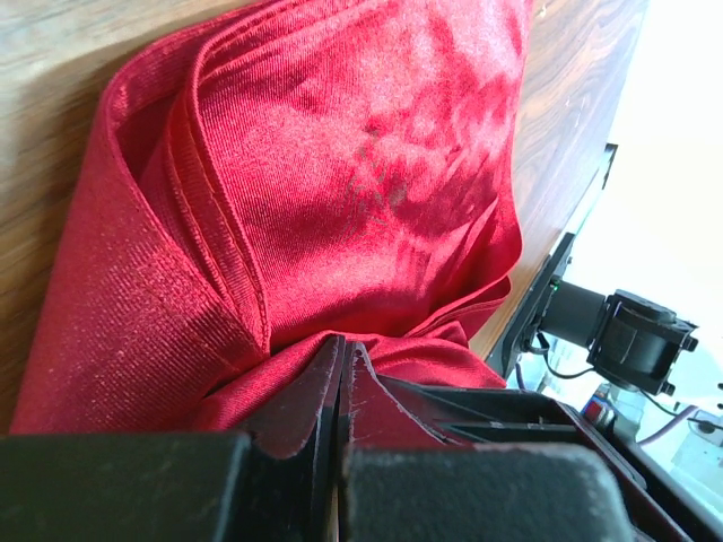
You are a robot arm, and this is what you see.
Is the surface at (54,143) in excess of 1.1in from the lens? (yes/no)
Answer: yes
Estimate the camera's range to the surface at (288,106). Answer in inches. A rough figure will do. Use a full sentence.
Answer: The surface at (288,106) sits 4in from the camera.
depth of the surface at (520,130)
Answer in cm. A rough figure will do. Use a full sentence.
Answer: Measured from the camera, the surface at (520,130) is 25cm away.
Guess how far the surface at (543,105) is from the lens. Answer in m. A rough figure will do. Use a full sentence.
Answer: Looking through the camera, the surface at (543,105) is about 0.27m away.
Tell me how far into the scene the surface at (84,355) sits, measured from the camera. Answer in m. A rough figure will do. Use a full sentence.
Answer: The distance between the lens and the surface at (84,355) is 0.07m.
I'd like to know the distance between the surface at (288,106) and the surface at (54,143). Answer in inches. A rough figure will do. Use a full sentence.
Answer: The distance separating the surface at (288,106) and the surface at (54,143) is roughly 2in.
